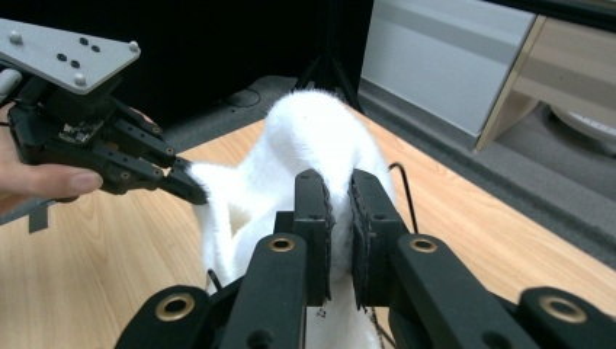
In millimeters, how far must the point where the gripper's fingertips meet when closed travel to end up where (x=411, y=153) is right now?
444

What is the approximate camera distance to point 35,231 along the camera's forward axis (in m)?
0.409

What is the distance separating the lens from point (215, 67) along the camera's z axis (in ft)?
4.791

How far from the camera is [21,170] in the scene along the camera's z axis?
20.0cm

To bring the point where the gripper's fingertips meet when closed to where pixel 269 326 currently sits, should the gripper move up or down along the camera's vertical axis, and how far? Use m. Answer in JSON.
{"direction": "down", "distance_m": 0.016}

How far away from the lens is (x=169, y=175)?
24.1 centimetres

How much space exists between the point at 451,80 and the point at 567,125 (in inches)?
28.45

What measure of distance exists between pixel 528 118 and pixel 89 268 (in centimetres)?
193.1

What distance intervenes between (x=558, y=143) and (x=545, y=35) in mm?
652

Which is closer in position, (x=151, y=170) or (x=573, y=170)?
(x=151, y=170)

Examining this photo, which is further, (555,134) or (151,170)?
(555,134)

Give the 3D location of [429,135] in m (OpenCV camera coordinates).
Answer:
(0.591, -0.185, 1.530)

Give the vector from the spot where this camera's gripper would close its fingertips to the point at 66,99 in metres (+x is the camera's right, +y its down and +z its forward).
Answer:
(-0.153, -0.051, 0.074)

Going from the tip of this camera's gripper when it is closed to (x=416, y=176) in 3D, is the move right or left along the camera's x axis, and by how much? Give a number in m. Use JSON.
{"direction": "right", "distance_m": 0.158}

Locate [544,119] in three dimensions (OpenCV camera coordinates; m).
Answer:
(1.226, -0.281, 1.623)

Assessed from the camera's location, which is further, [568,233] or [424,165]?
[568,233]

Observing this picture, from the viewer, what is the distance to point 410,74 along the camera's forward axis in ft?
5.073

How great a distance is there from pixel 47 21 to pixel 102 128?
1133mm

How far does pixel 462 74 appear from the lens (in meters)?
1.338

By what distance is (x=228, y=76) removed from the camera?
5.022 feet

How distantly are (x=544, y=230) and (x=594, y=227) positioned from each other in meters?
1.038

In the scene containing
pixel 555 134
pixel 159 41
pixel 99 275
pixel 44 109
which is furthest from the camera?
pixel 555 134

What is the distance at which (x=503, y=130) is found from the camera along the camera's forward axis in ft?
4.951

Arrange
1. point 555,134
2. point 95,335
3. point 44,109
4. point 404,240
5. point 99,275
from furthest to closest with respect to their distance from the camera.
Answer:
point 555,134 > point 99,275 > point 95,335 > point 44,109 > point 404,240

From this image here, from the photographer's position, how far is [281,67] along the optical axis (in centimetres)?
169.1

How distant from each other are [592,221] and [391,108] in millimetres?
970

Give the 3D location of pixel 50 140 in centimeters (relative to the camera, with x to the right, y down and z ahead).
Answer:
(-16.3, -2.1, 19.9)
